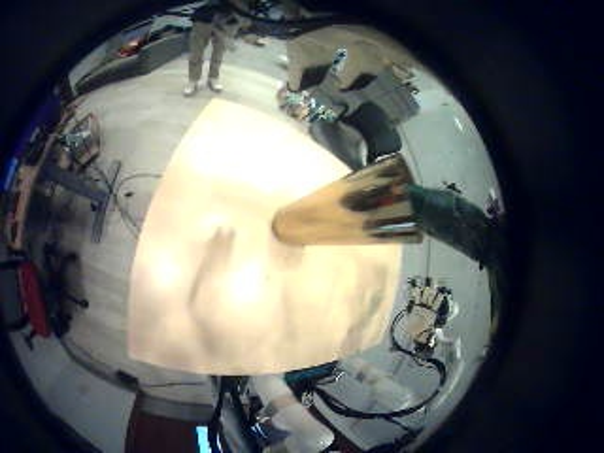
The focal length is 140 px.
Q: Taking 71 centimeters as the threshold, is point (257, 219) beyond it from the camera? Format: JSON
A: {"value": false}
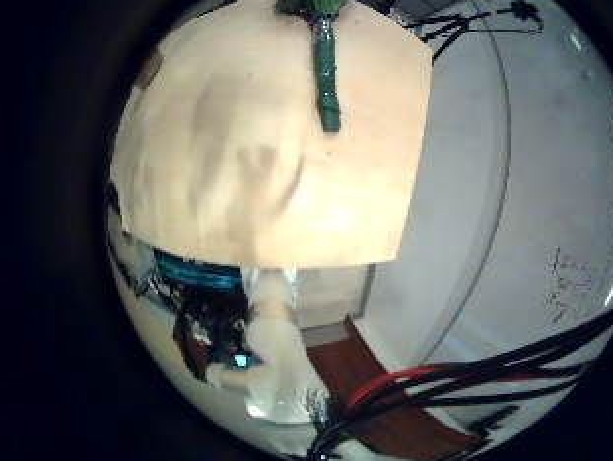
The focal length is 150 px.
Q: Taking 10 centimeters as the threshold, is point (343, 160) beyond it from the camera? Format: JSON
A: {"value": true}
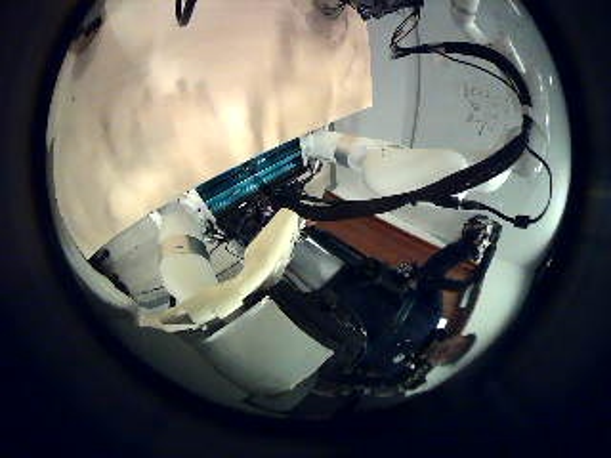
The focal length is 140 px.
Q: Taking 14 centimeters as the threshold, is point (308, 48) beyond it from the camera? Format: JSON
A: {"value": true}
